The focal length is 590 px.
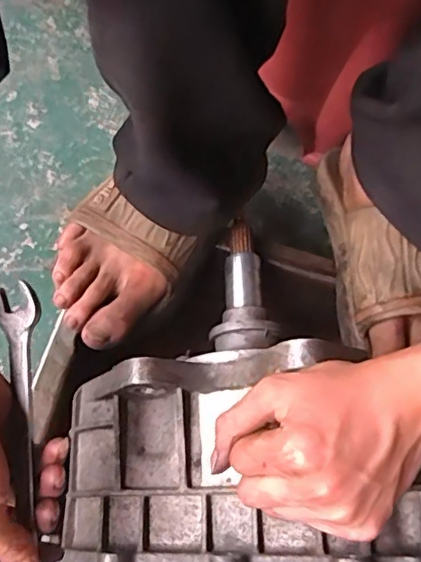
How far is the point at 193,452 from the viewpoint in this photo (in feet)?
1.148

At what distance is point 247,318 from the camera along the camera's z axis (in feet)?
1.369

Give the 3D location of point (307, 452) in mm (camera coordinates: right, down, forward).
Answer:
(45, 80, 270)

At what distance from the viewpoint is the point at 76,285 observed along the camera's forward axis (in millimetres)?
420

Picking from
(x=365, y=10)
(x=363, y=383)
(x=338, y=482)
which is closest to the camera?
(x=338, y=482)

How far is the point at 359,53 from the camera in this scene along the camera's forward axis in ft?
1.810

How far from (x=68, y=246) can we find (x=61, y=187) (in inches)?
7.68

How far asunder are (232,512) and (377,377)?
0.115 meters

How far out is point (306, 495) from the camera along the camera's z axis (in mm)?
274

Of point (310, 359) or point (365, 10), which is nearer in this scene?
point (310, 359)

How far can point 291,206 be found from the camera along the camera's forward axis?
617 millimetres

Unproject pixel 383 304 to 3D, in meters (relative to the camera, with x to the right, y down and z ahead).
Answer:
(0.119, 0.018, 0.429)

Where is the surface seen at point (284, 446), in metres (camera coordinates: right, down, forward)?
(0.035, 0.079, 0.274)

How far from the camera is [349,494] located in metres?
0.273

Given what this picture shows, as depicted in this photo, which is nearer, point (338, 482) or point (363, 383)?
point (338, 482)

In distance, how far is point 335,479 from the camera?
0.885ft

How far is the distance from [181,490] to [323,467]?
0.350ft

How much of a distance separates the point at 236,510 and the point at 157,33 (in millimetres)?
248

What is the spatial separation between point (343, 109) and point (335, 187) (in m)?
0.110

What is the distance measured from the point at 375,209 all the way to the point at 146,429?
0.732ft

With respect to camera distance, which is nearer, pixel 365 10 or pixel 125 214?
pixel 125 214

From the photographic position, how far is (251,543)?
32.0 centimetres

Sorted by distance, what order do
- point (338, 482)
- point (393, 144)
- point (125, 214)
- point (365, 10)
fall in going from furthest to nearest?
point (365, 10) > point (125, 214) > point (393, 144) > point (338, 482)
